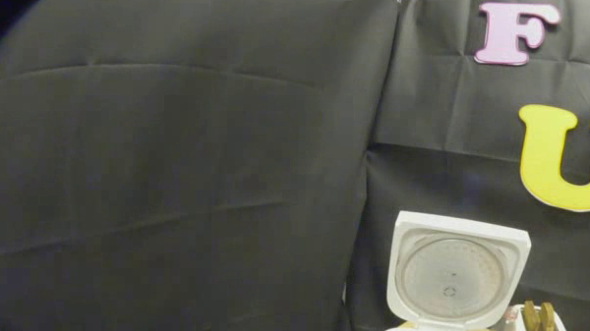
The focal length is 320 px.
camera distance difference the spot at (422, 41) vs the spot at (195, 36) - 39.6cm
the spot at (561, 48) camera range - 72.5cm
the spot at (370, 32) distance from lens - 119.1cm
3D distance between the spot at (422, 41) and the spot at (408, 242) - 104.8cm
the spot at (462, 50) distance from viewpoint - 102.5cm
